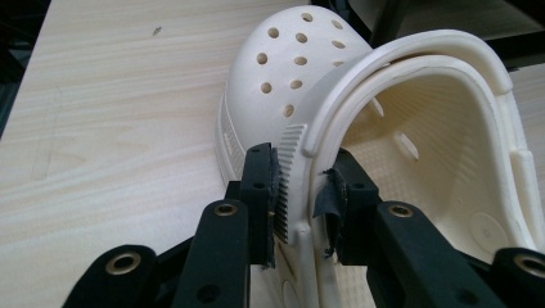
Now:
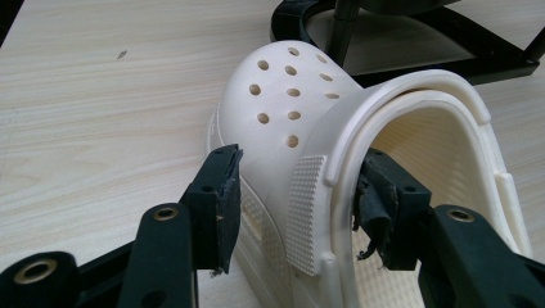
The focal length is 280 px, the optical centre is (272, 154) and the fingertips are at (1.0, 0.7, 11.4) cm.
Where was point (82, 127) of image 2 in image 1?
[122, 107]
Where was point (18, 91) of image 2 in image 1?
[61, 70]
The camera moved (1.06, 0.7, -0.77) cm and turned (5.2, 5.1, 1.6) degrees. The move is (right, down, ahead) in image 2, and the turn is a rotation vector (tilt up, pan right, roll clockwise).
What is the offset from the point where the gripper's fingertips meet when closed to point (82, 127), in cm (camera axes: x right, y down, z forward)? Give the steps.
In image 1: (122, 107)
Lens distortion: small
Corrected for the turn = (122, 107) rotated by (-5.2, -5.1, -1.6) degrees = (89, 136)
Shift in y = 136 - 127 = 9 px, too small to triangulate
Depth by eye ≈ 21.5 cm
Right of the camera = (x - centre x) × depth / focal length = (82 - 272) × 21.5 / 280 = -14.6 cm
Down from the camera = (y - centre y) × depth / focal length = (127 - 154) × 21.5 / 280 = -2.1 cm
Offset = (right, down, depth) - fingertips = (-14.6, -2.1, 21.5) - (1.0, 0.7, 11.4) = (-15.6, -2.8, 10.1) cm
Is that point where the fingertips would close? no
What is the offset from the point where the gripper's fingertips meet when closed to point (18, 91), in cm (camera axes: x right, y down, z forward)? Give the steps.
In image 1: (61, 70)
Lens distortion: small
Corrected for the turn = (61, 70) rotated by (-5.2, -5.1, -1.6) degrees = (22, 98)
Shift in y = 98 - 91 = 7 px, too small to triangulate
Depth by eye ≈ 23.5 cm
Right of the camera ≈ -21.6 cm
Down from the camera ≈ -5.3 cm
Offset = (right, down, depth) - fingertips = (-21.6, -5.3, 23.5) - (1.0, 0.7, 11.4) = (-22.6, -6.0, 12.1) cm
Is that point where the fingertips would close? no
